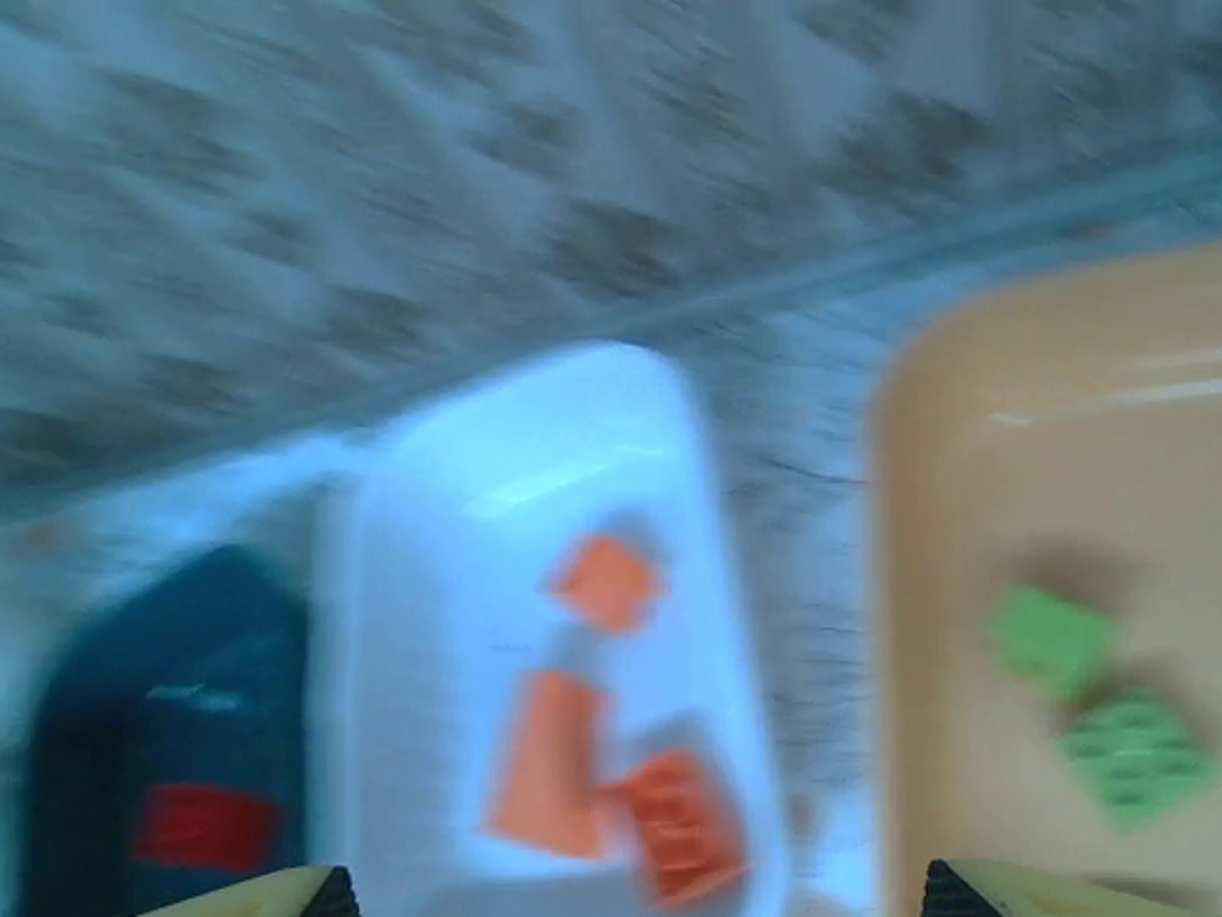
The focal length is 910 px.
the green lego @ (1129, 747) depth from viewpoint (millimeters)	266
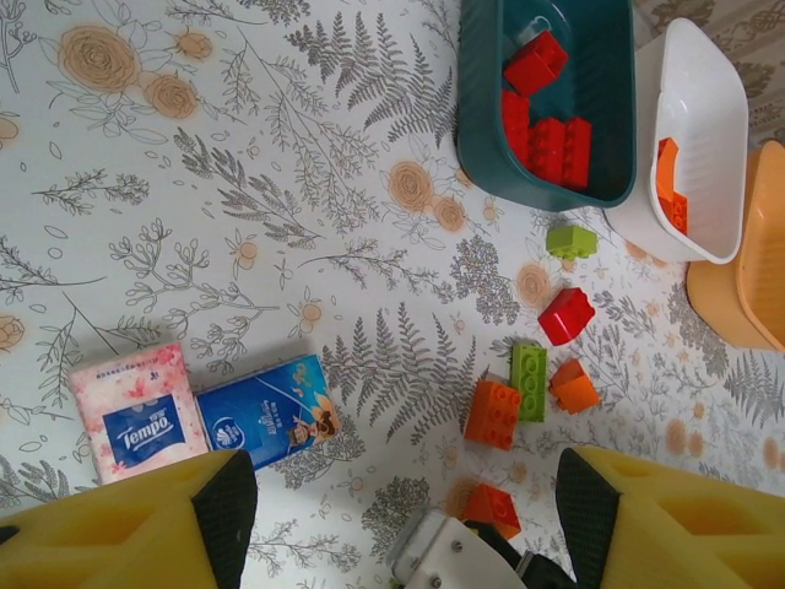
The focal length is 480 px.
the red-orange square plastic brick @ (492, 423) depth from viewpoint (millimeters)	368
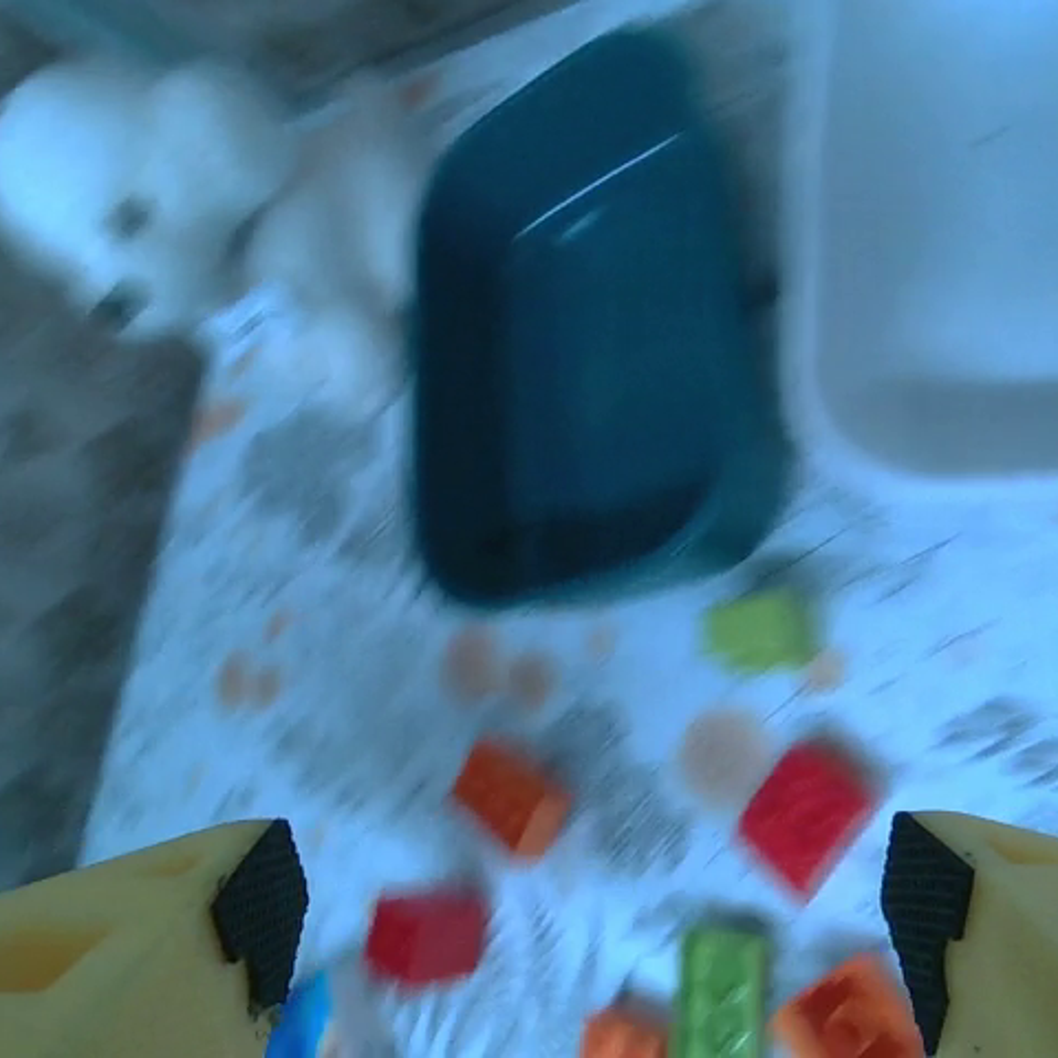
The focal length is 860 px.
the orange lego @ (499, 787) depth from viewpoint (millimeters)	368
